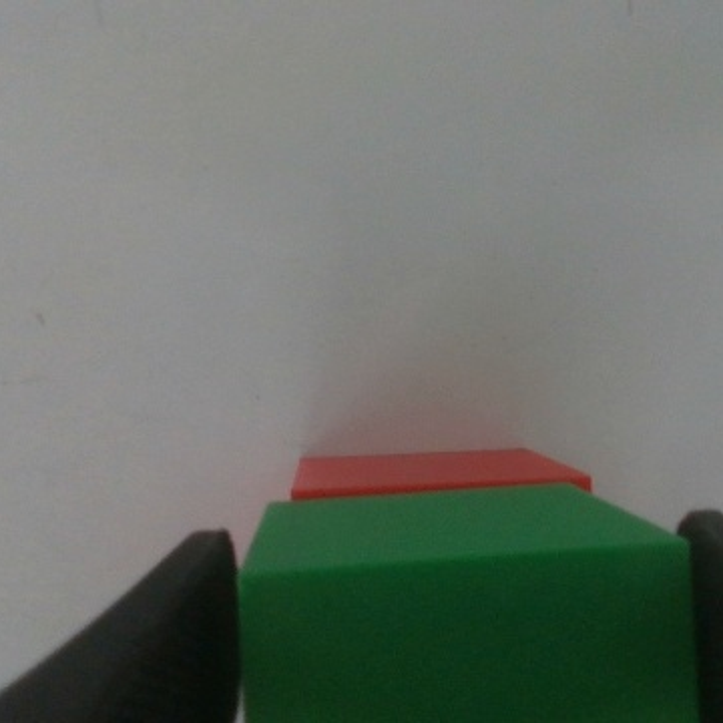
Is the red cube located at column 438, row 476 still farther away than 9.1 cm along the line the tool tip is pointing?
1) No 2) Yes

1) No

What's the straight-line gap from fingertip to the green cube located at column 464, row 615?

1.5 cm

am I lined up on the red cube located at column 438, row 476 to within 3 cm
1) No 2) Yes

2) Yes

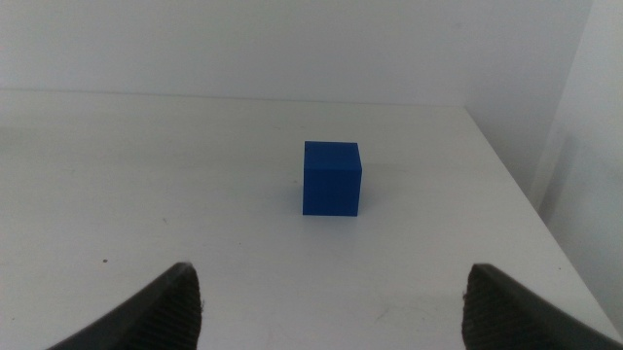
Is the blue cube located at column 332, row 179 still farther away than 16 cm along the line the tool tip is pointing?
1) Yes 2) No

1) Yes

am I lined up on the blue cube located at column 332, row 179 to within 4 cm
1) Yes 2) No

2) No

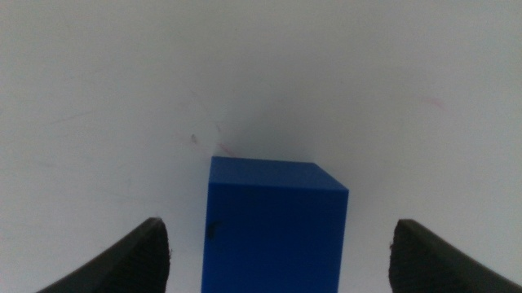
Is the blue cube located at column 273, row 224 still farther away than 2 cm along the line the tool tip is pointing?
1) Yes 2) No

2) No

